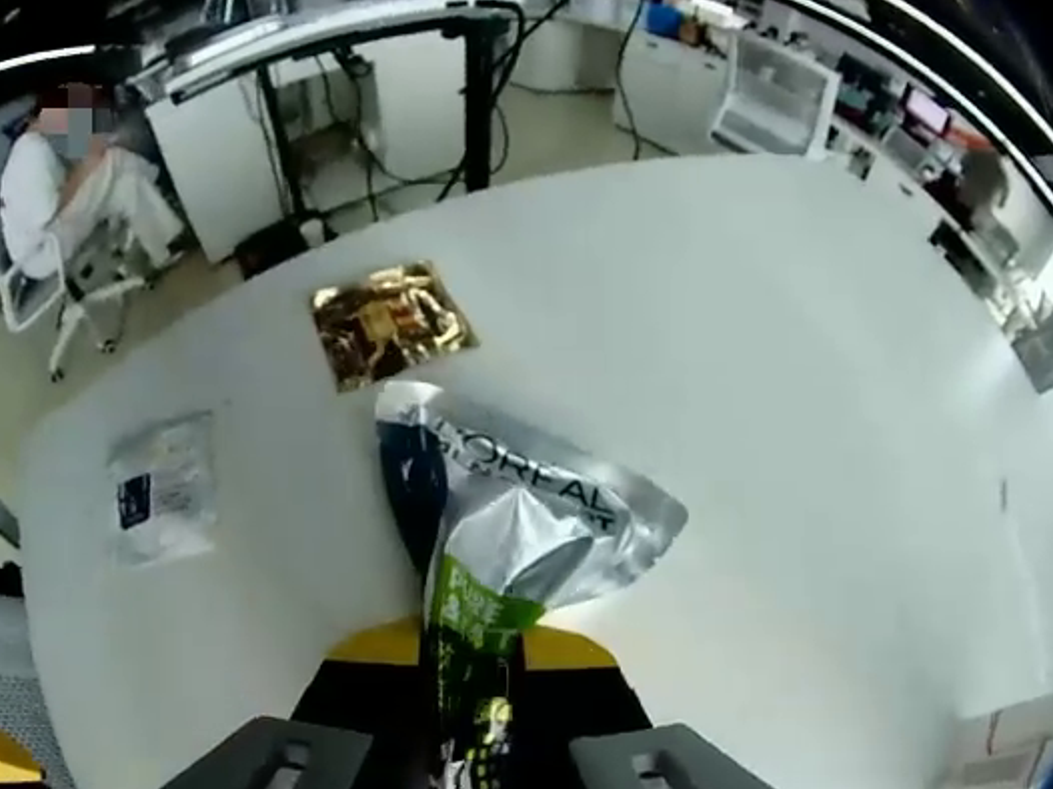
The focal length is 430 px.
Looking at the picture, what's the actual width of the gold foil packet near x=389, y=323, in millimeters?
around 62 mm
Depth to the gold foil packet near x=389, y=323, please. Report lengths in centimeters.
around 18.2 cm
